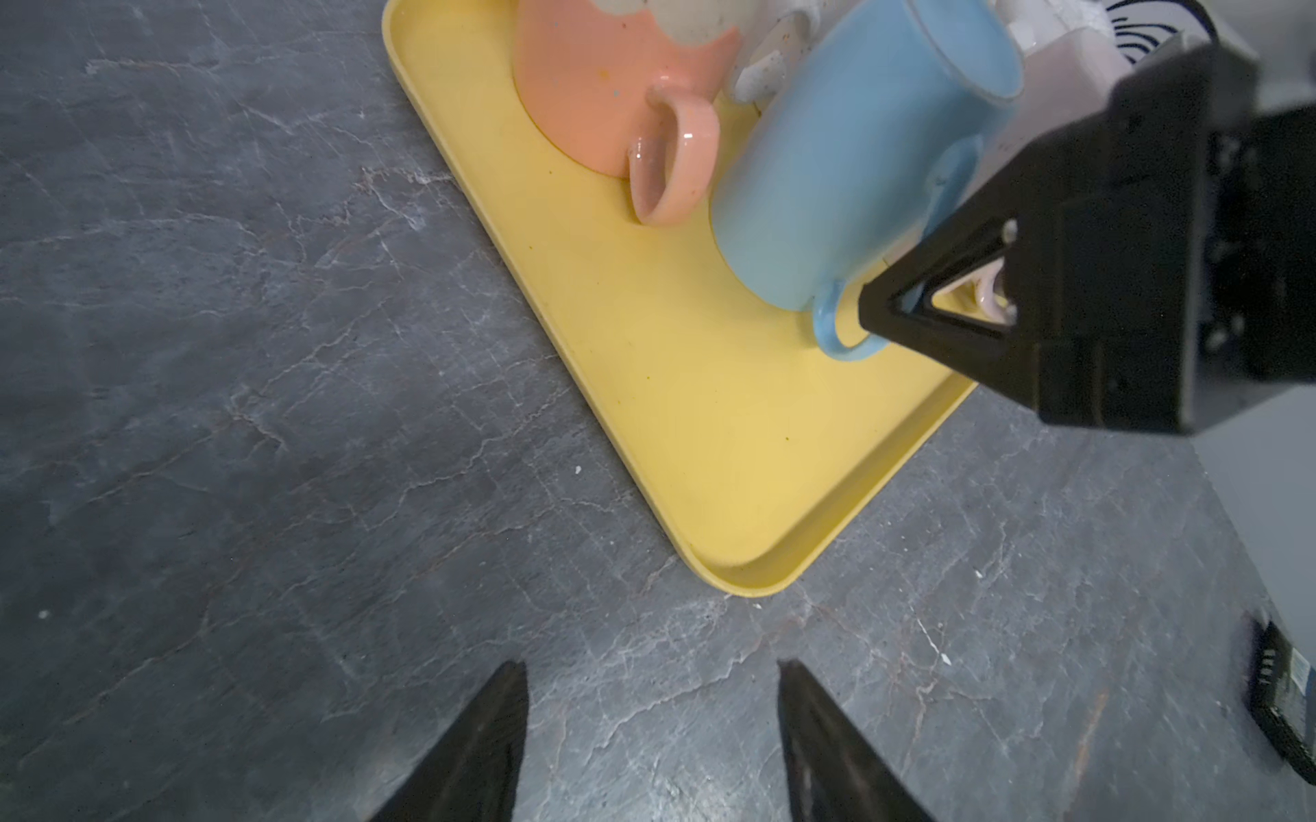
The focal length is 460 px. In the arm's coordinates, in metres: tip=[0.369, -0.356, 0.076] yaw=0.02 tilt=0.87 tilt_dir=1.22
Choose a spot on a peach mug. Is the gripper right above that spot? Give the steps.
Peach mug: at (619, 78)
Spot straight below the gripper: (568, 647)
Error right in the image ≈ -0.001 m
Error up in the image ≈ 0.188 m
Image right, in the arm's axes = (cos(yaw), sin(yaw)) = (cos(0.02), sin(0.02)) = (1.000, 0.020)
Image up, in the arm's axes = (-sin(yaw), cos(yaw)) = (-0.020, 1.000)
Move = error right * image right + error up * image up = -0.001 * (1.000, 0.020) + 0.188 * (-0.020, 1.000) = (-0.005, 0.188) m
New position = tip + move = (0.369, -0.356) + (-0.005, 0.188) = (0.364, -0.168) m
Length of the move = sqrt((-0.005)^2 + 0.188^2) = 0.188 m
Lined up (within 0.02 m)? 0.188 >= 0.02, so no
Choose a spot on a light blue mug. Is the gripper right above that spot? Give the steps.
Light blue mug: at (861, 152)
Spot straight below the gripper: (568, 647)
Error right in the image ≈ 0.075 m
Error up in the image ≈ 0.151 m
Image right, in the arm's axes = (cos(yaw), sin(yaw)) = (cos(0.02), sin(0.02)) = (1.000, 0.020)
Image up, in the arm's axes = (-sin(yaw), cos(yaw)) = (-0.020, 1.000)
Move = error right * image right + error up * image up = 0.075 * (1.000, 0.020) + 0.151 * (-0.020, 1.000) = (0.072, 0.152) m
New position = tip + move = (0.369, -0.356) + (0.072, 0.152) = (0.441, -0.204) m
Length of the move = sqrt(0.072^2 + 0.152^2) = 0.168 m
Lined up (within 0.02 m)? 0.168 >= 0.02, so no
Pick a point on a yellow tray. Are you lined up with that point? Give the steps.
Yellow tray: at (761, 438)
Spot straight below the gripper: (568, 647)
Error right in the image ≈ 0.081 m
Error up in the image ≈ 0.075 m
Image right, in the arm's axes = (cos(yaw), sin(yaw)) = (cos(0.02), sin(0.02)) = (1.000, 0.020)
Image up, in the arm's axes = (-sin(yaw), cos(yaw)) = (-0.020, 1.000)
Move = error right * image right + error up * image up = 0.081 * (1.000, 0.020) + 0.075 * (-0.020, 1.000) = (0.080, 0.077) m
New position = tip + move = (0.369, -0.356) + (0.080, 0.077) = (0.449, -0.279) m
Length of the move = sqrt(0.080^2 + 0.077^2) = 0.111 m
Lined up (within 0.02 m)? 0.111 >= 0.02, so no
